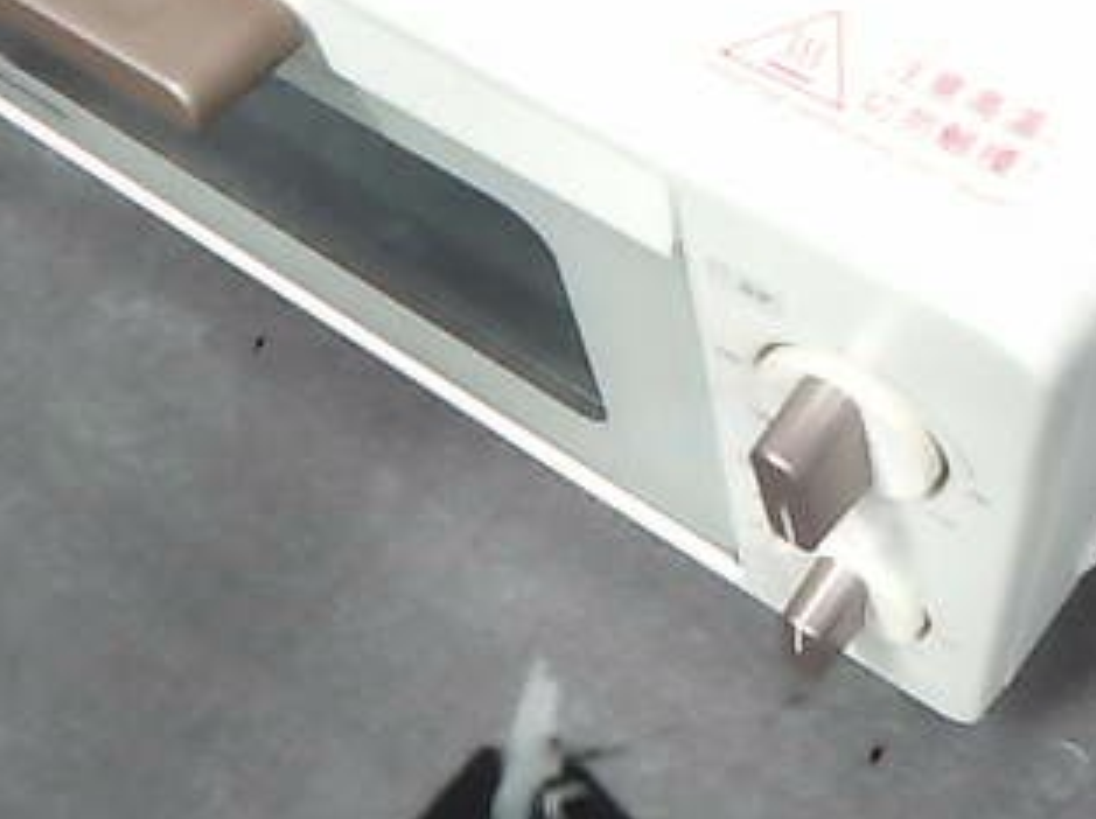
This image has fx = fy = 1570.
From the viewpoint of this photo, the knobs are 25.1 cm away.
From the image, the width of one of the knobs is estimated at 2.3 cm.
